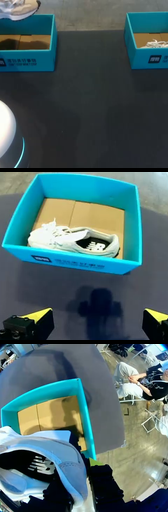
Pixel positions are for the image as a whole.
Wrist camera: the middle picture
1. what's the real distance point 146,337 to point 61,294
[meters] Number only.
0.347
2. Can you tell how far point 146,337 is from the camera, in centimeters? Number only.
34.5
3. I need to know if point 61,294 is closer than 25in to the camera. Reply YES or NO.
YES
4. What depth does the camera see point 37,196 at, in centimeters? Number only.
42.7
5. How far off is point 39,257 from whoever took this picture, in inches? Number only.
13.5
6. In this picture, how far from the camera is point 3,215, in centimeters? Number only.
48.7
